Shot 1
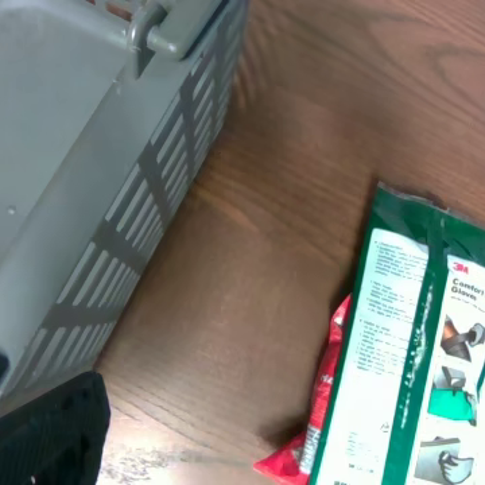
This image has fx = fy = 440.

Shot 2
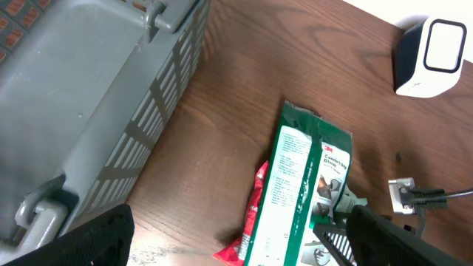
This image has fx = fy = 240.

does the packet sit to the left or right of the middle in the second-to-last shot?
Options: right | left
right
